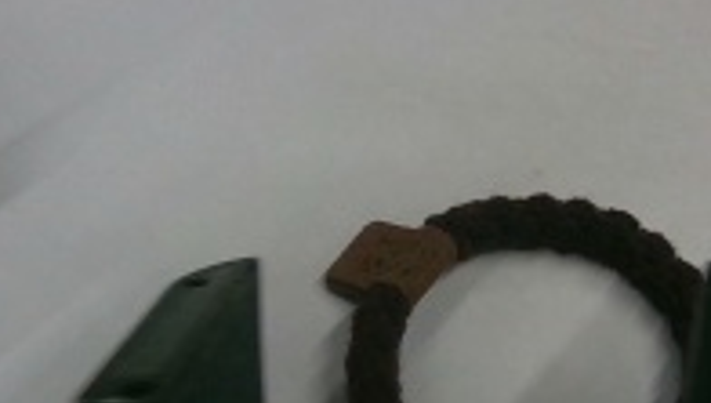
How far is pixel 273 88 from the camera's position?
15.7 centimetres

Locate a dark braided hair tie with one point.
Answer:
(524, 379)

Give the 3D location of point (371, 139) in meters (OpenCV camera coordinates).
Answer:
(0.003, -0.011, 0.150)

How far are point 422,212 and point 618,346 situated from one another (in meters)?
0.04

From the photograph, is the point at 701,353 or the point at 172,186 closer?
the point at 701,353

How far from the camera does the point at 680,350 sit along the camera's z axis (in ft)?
0.41

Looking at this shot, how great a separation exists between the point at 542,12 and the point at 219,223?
0.276ft

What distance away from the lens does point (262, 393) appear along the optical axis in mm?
111

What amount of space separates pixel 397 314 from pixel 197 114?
5.8cm

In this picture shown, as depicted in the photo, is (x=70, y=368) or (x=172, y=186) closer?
(x=70, y=368)

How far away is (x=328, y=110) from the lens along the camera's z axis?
154mm

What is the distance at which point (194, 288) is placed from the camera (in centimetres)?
9.1

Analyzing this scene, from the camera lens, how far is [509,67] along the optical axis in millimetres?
162

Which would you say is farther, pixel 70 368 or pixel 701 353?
pixel 70 368

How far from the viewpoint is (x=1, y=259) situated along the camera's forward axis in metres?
0.13

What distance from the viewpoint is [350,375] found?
115 millimetres

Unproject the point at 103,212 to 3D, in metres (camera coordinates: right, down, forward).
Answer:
(-0.043, 0.002, 0.139)
